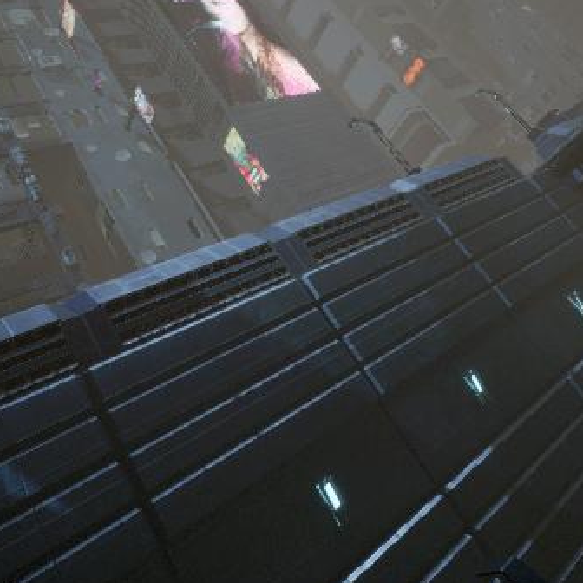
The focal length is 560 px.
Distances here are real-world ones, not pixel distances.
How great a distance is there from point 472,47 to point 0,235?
69.3 metres

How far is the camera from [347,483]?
42.2 feet

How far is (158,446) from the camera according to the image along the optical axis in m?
11.3

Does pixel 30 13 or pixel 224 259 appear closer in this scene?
pixel 224 259

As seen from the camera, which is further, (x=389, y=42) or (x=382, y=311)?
(x=389, y=42)

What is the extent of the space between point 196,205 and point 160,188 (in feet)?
9.64

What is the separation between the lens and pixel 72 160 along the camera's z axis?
3042 cm

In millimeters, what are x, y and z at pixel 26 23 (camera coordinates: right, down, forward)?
(-16742, -16976, 32434)

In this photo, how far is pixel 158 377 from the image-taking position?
12.0 m

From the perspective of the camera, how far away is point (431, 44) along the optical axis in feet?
198

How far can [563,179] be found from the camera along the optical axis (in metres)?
22.6

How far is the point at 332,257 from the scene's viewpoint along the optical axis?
16.3 metres

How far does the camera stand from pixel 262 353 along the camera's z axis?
43.5 feet

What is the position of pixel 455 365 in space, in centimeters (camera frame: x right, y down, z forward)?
(444, 189, 1575)

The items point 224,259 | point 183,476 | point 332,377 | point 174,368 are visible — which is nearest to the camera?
point 183,476

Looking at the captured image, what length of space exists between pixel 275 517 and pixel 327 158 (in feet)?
86.8

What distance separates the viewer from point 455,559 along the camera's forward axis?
42.0ft

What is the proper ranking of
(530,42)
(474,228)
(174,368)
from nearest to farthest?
(174,368), (474,228), (530,42)

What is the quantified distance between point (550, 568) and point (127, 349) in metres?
10.6

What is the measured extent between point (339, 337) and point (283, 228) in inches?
151

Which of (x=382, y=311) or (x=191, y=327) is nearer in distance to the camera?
(x=191, y=327)

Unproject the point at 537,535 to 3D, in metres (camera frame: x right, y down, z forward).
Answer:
(5.62, 5.47, 13.95)

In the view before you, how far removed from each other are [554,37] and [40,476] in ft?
255
